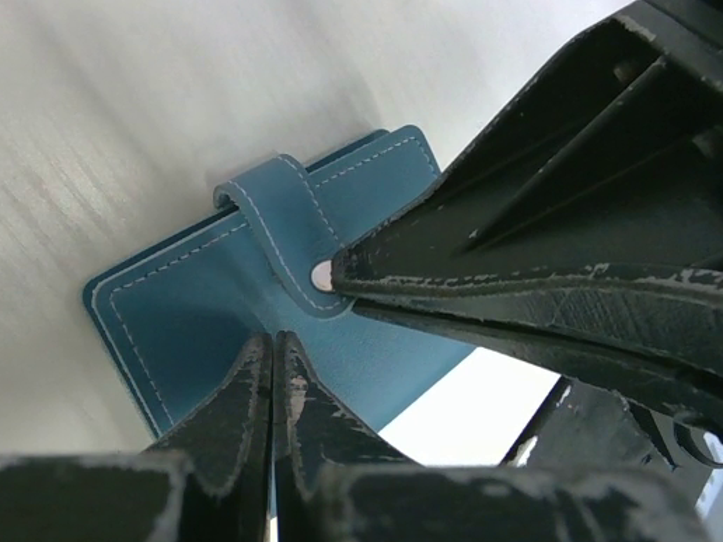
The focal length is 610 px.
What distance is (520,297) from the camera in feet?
0.341

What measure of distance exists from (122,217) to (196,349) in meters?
0.037

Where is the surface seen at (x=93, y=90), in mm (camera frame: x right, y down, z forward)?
(-64, -43, 137)

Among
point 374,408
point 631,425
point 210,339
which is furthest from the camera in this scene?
point 631,425

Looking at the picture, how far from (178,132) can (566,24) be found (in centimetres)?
17.3

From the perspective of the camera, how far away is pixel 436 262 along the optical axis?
12.5 cm

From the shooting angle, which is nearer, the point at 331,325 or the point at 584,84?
the point at 584,84

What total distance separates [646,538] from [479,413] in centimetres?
19.5

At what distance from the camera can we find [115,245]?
14.1 centimetres

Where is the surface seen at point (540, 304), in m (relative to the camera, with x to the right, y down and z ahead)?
(0.028, 0.005, 0.102)

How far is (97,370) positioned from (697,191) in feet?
0.416

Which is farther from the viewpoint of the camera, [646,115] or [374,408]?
[374,408]

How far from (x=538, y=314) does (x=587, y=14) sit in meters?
0.200

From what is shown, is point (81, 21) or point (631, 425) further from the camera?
point (631, 425)

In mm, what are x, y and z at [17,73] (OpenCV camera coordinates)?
(-77, -44, 126)

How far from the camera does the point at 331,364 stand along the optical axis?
16.5 cm

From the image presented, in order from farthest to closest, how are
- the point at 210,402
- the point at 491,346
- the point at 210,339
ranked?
the point at 210,339
the point at 491,346
the point at 210,402

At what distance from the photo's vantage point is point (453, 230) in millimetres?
130

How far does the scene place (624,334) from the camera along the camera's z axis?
0.095m

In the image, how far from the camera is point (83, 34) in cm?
13.5

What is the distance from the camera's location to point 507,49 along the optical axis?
229mm

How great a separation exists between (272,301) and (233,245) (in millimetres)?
18

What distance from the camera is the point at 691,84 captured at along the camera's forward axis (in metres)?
0.101
